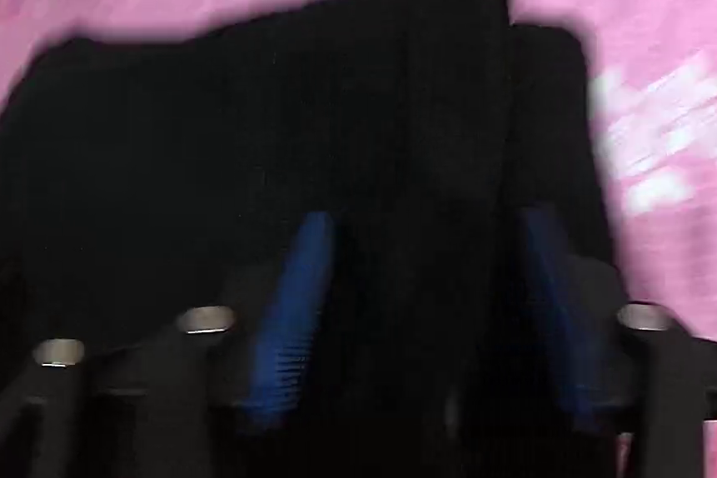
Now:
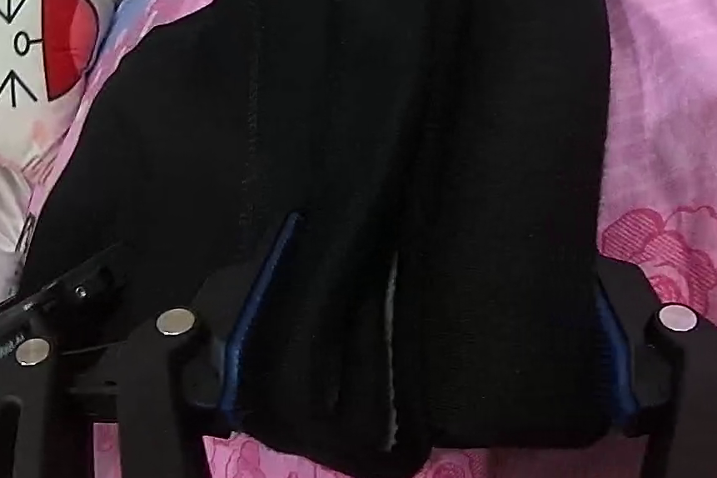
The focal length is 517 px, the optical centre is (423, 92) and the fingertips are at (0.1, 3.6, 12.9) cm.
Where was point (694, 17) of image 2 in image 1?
[679, 283]
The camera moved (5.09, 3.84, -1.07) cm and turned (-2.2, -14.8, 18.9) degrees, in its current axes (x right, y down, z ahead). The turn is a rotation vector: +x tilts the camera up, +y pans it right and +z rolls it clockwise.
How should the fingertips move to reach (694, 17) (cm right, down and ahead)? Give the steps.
Same point in image 1: (679, 283)
Lens distortion: too large to triangulate
Depth by eye ≈ 11.8 cm
Right of the camera ≈ 6.9 cm
Down from the camera ≈ -1.9 cm
From the fingertips = (right, down, depth) - fingertips = (6.9, -1.9, 11.8) - (0.1, 3.6, 12.9) = (6.8, -5.5, -1.1) cm
Between the fingers? no
